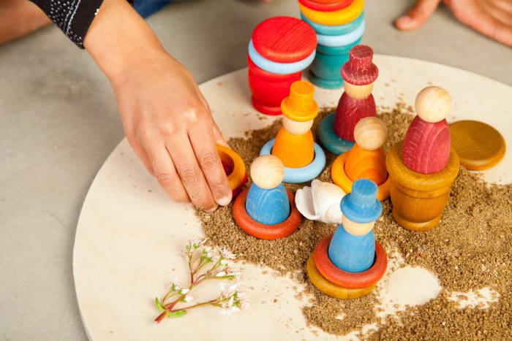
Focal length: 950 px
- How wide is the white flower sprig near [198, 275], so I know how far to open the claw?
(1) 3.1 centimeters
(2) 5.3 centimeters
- 2
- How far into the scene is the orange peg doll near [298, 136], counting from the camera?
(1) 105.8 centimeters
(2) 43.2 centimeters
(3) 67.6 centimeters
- 3
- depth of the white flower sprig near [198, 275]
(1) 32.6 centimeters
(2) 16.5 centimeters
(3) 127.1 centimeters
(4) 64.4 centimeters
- 4
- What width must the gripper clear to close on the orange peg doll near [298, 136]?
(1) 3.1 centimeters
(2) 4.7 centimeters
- 1
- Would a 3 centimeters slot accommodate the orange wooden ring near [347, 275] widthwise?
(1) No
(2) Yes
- 1
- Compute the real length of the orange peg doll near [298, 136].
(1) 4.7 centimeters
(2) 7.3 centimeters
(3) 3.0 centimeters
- 2
